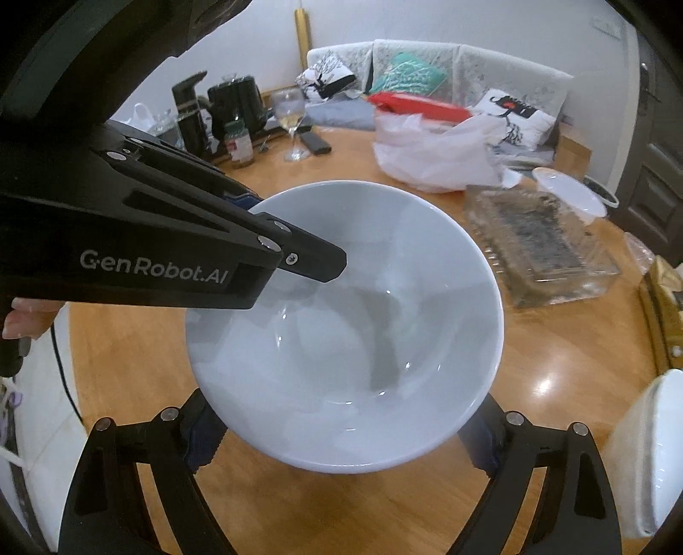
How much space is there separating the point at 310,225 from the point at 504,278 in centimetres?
18.2

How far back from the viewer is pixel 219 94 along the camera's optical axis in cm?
40.5

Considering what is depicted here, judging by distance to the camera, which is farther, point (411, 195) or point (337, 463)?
point (411, 195)

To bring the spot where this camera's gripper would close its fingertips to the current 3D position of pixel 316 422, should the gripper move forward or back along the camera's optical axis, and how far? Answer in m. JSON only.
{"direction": "back", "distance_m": 0.036}

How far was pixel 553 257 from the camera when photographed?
0.22 m

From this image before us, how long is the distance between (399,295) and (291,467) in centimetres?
12.1

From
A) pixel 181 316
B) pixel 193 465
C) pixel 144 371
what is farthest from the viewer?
pixel 181 316

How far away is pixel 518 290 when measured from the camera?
18.3 centimetres

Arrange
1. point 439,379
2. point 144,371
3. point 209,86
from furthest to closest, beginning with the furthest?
point 209,86 → point 144,371 → point 439,379

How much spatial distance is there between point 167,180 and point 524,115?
1402 mm

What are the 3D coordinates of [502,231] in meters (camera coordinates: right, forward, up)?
(0.145, 0.199, 0.053)

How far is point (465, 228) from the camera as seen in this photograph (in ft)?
0.87

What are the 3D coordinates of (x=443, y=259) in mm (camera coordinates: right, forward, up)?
(47, 113, 14)

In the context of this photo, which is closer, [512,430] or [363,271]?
[512,430]

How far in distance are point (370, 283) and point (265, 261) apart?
0.284 feet

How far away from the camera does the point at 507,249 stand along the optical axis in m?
0.20

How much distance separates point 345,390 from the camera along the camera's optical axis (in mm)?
118

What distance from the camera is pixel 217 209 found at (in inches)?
2.37

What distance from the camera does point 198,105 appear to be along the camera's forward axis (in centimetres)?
44.1

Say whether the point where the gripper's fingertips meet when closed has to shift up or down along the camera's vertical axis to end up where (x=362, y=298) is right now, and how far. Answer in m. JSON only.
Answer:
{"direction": "up", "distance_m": 0.032}

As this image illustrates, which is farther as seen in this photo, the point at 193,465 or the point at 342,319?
the point at 342,319

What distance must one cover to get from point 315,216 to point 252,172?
14.79 inches

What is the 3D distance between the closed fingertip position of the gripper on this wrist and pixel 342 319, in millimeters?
23

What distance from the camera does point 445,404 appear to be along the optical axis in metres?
0.08

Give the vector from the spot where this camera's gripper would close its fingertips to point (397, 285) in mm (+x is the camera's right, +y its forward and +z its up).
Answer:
(29, 9, 39)

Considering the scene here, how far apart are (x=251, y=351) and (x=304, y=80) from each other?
206.4 centimetres

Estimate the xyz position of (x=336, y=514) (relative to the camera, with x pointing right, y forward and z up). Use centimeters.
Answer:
(-0.3, 11.0, -12.8)
